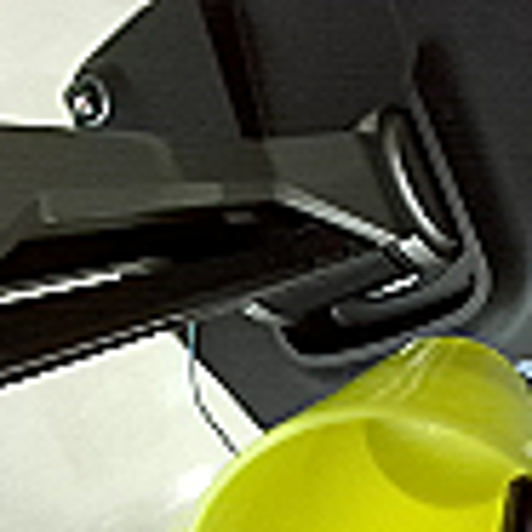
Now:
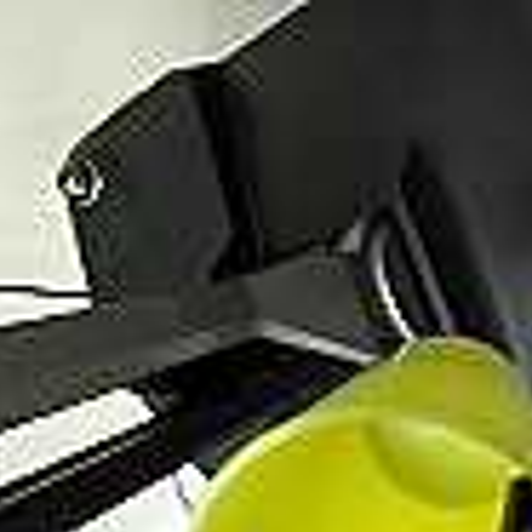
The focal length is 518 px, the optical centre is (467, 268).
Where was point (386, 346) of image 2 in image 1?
[404, 227]
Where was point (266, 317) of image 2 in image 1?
[281, 181]
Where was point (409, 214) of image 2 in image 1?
[421, 104]
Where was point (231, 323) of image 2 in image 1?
[252, 181]
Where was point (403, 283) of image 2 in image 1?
[417, 174]
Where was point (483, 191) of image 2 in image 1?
[496, 85]
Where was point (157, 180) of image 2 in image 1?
[166, 96]
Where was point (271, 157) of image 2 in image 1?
[280, 69]
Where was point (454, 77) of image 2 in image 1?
out of view
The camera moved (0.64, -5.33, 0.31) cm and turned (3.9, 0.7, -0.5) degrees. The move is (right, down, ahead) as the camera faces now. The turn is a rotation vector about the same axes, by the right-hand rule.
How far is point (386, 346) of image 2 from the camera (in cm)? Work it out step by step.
In image 1: (404, 227)
Lens distortion: small
Corrected for the turn = (404, 227) rotated by (-3.9, -0.7, 0.5) degrees = (398, 262)
Shift in y = 262 - 346 = -84 px
Pixels from centre = 262 - 268 = -6 px
Depth = (focal length * move down - pixels from centre * move ahead) / shift = (518 * (-5.33) - (-6) * 0.31) / (-84) = (-2760.94 - (-1.86)) / (-84) = -2759.08 / (-84) = 32.8 cm
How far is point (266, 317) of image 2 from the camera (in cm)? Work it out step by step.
In image 1: (281, 181)
Lens distortion: small
Corrected for the turn = (281, 181) rotated by (-3.9, -0.7, 0.5) degrees = (276, 215)
Shift in y = 215 - 317 = -102 px
Pixels from centre = 215 - 268 = -53 px
Depth = (focal length * move down - pixels from centre * move ahead) / shift = (518 * (-5.33) - (-53) * 0.31) / (-102) = (-2760.94 - (-16.43)) / (-102) = -2744.51 / (-102) = 26.9 cm
